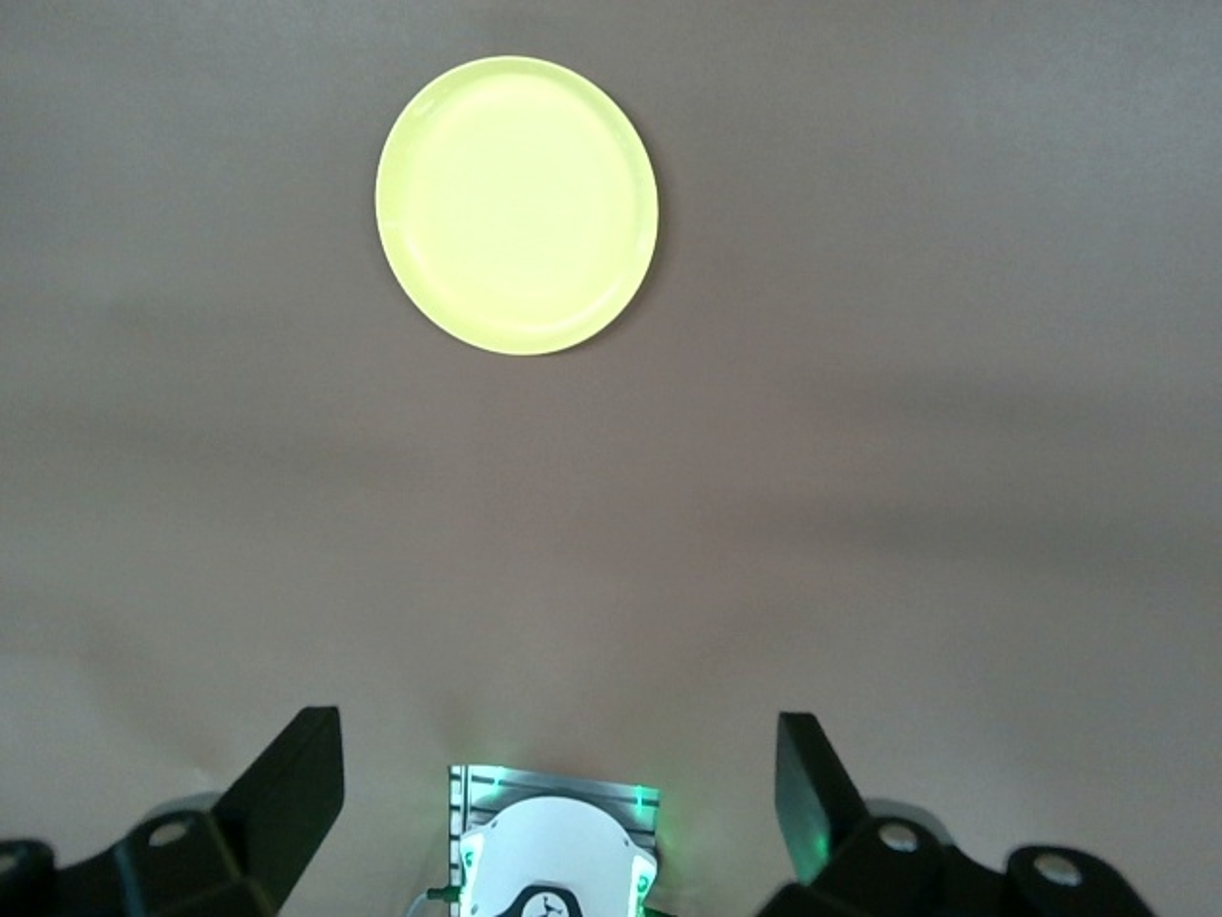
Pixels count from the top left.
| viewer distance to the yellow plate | 48.6 cm |
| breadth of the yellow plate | 18.5 cm |
